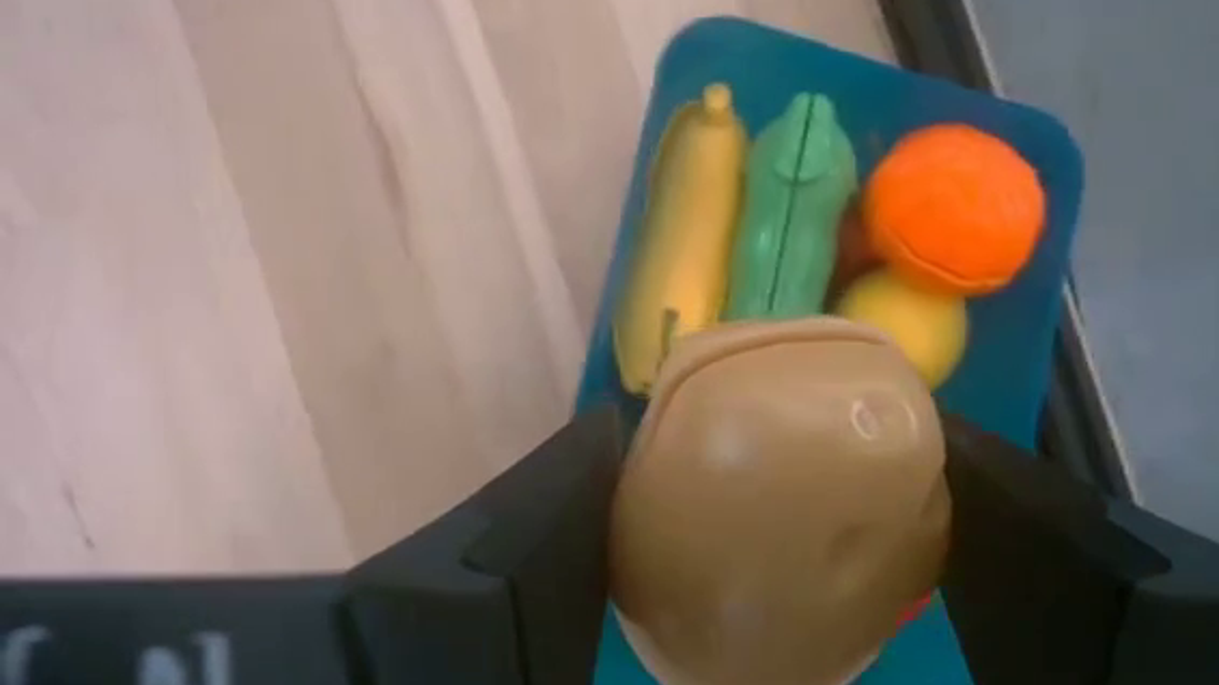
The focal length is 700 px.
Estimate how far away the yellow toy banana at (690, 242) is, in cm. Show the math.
Physical span ≈ 2.5 cm
Edge pixels: (643, 230), (728, 252)
Span in the image = √((728 − 643)² + (252 − 230)²) = 88 px
Distance from the camera = focal length × physical span ÷ span in the image = 700 × 2.5 ÷ 88 = 19.9 cm
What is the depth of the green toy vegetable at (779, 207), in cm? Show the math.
Physical span ≈ 2.9 cm
Edge pixels: (743, 201), (840, 217)
Span in the image = √((840 − 743)² + (217 − 201)²) = 98 px
Distance from the camera = focal length × physical span ÷ span in the image = 700 × 2.9 ÷ 98 = 20.7 cm
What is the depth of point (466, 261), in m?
0.239
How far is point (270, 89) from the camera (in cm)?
23.3
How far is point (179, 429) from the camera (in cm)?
22.3
